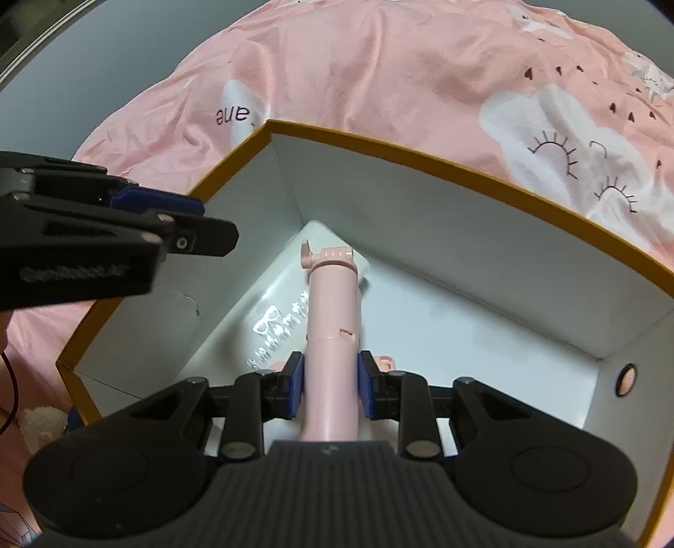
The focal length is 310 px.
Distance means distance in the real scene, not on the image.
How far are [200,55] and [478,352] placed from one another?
0.71 meters

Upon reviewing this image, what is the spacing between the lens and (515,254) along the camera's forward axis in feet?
0.53

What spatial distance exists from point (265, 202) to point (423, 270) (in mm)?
133

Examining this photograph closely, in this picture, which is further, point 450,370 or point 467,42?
point 467,42

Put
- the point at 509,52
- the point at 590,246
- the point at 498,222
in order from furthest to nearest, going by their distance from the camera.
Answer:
1. the point at 509,52
2. the point at 498,222
3. the point at 590,246

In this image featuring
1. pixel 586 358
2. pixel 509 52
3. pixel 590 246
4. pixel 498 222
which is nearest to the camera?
pixel 590 246

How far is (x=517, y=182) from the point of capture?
23.2cm

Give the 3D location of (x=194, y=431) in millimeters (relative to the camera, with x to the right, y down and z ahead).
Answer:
(-34, 37, 68)

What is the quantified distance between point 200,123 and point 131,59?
1155 millimetres

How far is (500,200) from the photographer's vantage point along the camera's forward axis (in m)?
0.14

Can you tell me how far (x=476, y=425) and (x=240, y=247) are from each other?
21.0 centimetres

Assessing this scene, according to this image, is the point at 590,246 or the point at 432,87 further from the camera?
the point at 432,87

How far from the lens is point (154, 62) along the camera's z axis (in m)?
0.95

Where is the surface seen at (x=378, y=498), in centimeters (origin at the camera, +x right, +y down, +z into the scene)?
(0.7, 3.4, 4.2)

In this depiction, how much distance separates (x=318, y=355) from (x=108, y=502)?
4.20 inches

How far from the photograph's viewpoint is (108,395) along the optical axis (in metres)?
0.16

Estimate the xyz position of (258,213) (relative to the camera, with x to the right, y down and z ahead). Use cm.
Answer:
(-5.6, -5.4, 23.6)

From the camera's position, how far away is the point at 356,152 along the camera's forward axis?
0.585 ft

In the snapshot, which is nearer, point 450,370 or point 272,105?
point 450,370

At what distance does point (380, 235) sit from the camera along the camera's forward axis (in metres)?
0.23

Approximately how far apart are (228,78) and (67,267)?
30.3cm

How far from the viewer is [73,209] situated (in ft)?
0.23

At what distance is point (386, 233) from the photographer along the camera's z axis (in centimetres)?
22.6
